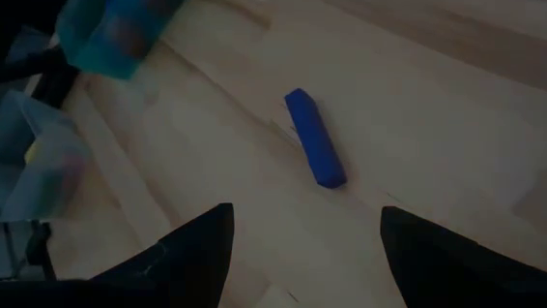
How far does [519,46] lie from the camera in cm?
18.4

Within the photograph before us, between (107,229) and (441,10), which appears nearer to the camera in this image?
(441,10)

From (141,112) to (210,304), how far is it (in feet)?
1.173

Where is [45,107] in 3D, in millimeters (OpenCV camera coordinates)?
(-356, -73, 498)

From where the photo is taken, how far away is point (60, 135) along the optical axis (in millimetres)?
439

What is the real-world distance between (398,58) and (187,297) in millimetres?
216

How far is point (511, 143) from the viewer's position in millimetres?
174

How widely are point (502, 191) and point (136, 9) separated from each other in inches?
15.87

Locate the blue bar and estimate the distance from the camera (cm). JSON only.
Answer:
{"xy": [314, 138], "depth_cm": 22.2}

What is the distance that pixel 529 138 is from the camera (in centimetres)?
17.0

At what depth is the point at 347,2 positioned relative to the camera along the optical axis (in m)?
0.262

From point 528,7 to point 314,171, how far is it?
16.4 cm

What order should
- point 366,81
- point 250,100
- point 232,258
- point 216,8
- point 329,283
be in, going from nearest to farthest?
point 329,283, point 366,81, point 232,258, point 250,100, point 216,8

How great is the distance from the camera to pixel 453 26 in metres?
0.209

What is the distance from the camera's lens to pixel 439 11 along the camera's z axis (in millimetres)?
217

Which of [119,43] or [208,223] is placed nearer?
[208,223]

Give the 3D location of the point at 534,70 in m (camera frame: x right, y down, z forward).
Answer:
(0.151, -0.048, 0.177)

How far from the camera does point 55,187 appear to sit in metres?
0.422
